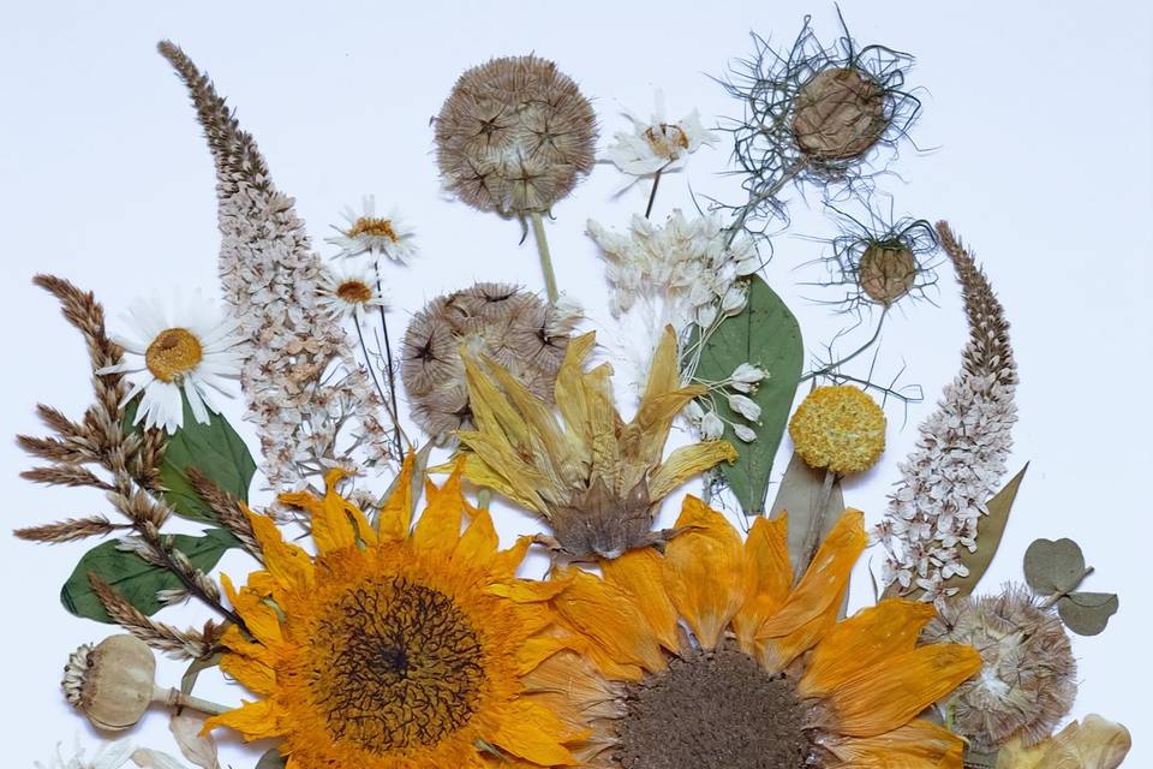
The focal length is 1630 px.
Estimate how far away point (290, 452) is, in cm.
42.2
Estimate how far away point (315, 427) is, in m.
0.424
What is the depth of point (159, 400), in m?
0.425
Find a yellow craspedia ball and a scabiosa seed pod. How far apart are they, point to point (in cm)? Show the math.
Yellow craspedia ball: at (838, 429), depth ~ 41.3 cm
Scabiosa seed pod: at (481, 337), depth ~ 42.5 cm
Offset in the image plane ~ 9.4 cm
Depth offset = 42.5 - 41.3 = 1.2 cm
Straight-line distance = sqrt(offset in the image plane**2 + depth offset**2) = sqrt(9.4**2 + 1.2**2) = 9.5 cm
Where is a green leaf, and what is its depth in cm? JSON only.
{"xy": [774, 393], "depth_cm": 43.0}
